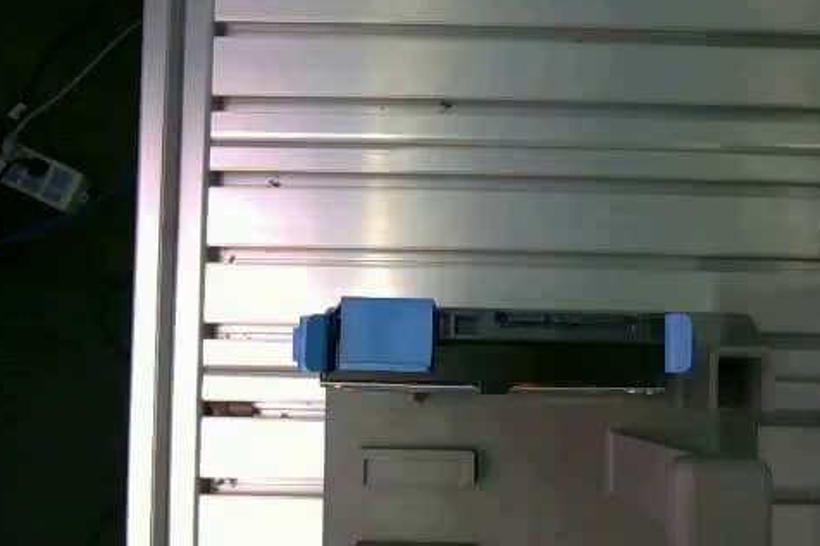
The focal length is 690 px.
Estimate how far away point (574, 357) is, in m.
0.197
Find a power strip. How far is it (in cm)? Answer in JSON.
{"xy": [61, 188], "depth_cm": 115.6}
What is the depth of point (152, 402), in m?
0.349
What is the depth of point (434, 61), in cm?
35.8
